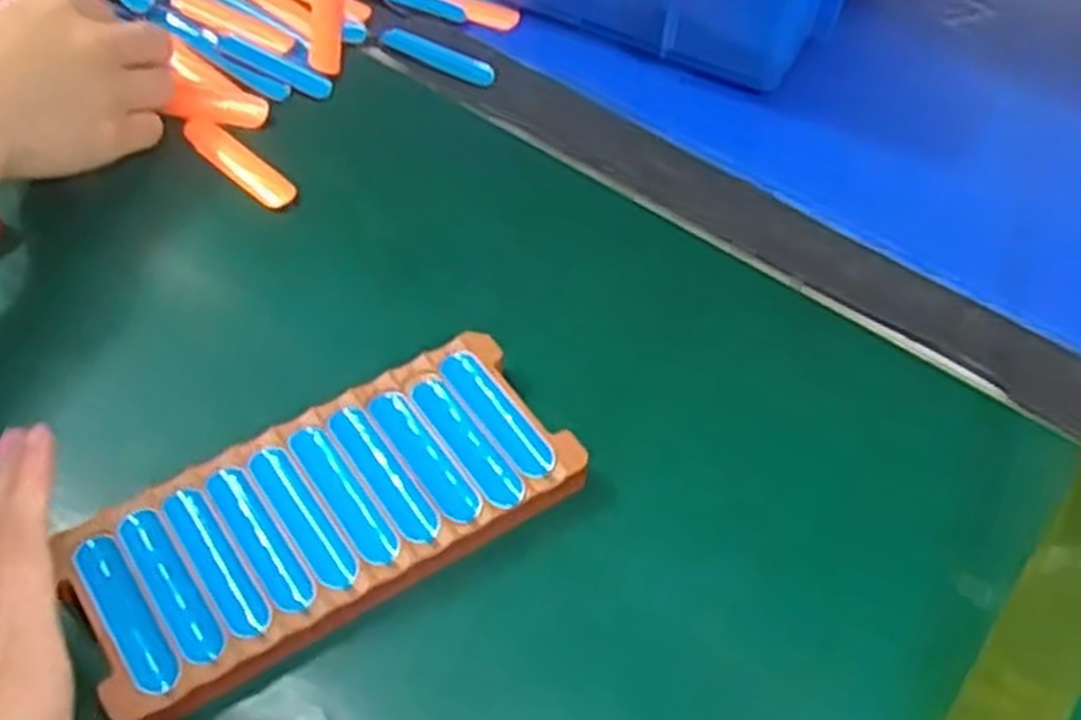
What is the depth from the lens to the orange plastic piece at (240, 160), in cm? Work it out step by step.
Edges: (186, 121), (290, 206)
Real span parallel to the image plane ≈ 6.0 cm
Apparent span = sqrt((290 - 186)^2 + (206 - 121)^2) = 134 px
Focal length ≈ 1000 px
Depth = focal length * real span / apparent span = 1000 * 6.0 / 134 = 44.8 cm
